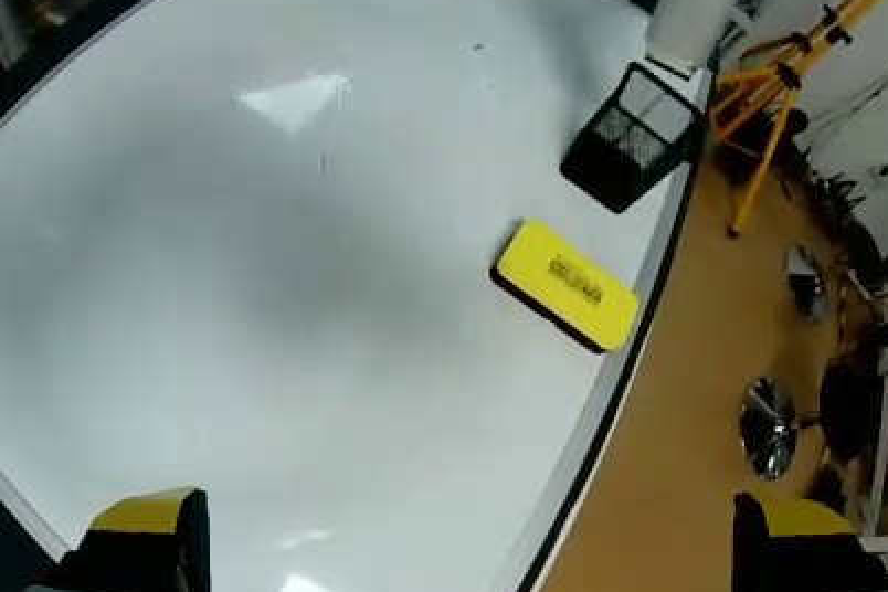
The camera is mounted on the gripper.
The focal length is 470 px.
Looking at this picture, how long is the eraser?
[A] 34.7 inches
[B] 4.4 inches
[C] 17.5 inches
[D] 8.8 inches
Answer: [B] 4.4 inches
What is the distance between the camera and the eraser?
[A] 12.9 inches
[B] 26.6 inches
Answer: [A] 12.9 inches
